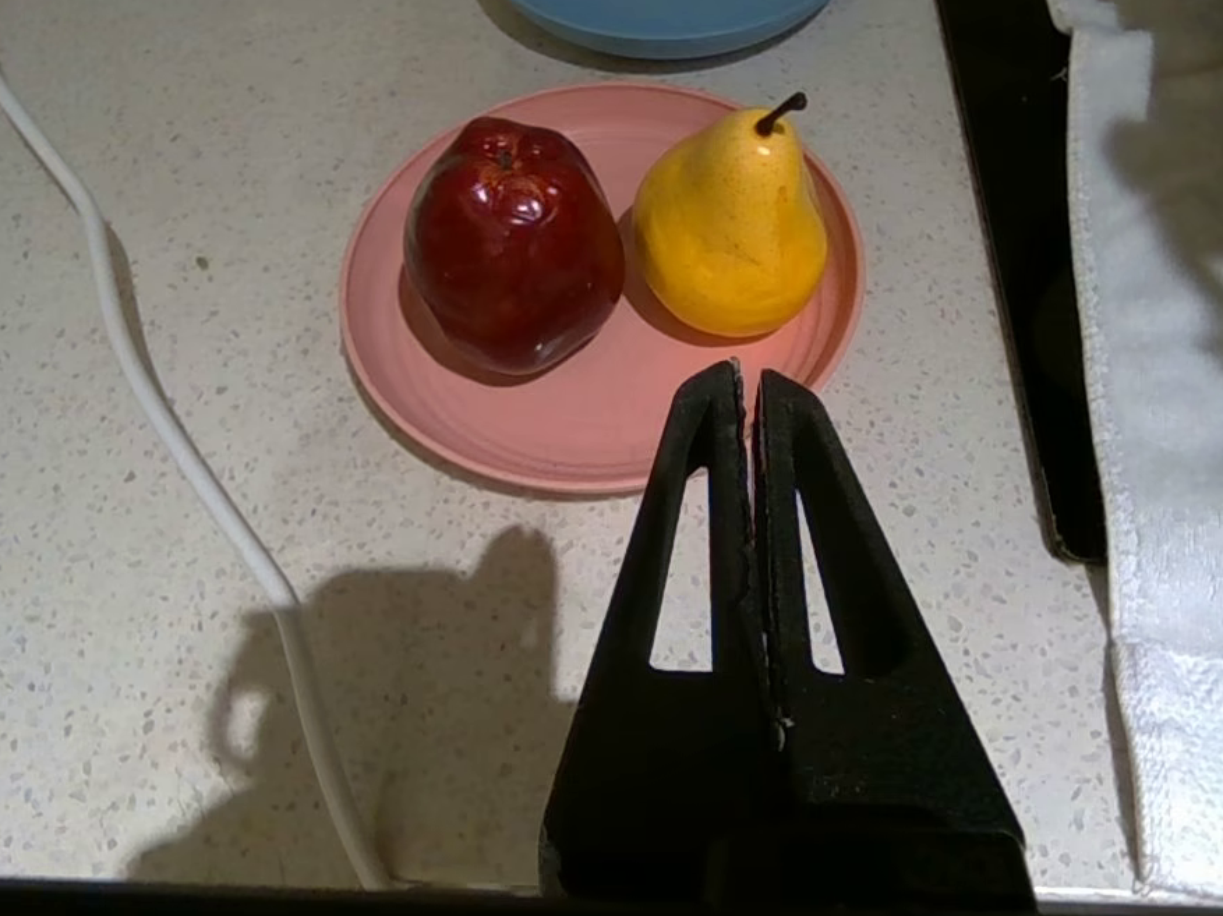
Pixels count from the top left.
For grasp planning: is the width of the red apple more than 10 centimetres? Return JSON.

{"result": false}

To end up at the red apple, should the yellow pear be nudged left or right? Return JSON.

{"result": "left"}

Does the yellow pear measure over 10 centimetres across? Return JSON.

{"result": false}

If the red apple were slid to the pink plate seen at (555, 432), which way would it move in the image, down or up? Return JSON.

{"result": "down"}

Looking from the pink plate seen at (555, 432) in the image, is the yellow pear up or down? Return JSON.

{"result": "up"}

